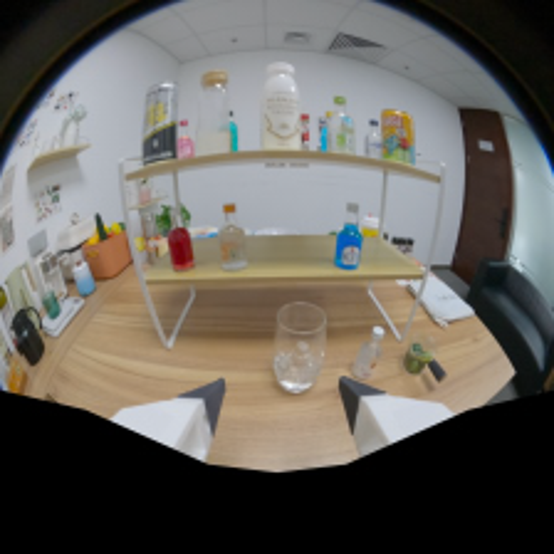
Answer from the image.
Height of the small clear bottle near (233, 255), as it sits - 0.251 meters
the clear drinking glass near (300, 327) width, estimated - 0.058 meters
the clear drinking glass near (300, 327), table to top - 0.135 meters
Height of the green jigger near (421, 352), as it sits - 0.055 meters
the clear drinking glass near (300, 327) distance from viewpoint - 0.306 meters
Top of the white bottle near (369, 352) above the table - 0.098 meters
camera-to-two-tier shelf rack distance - 0.360 meters
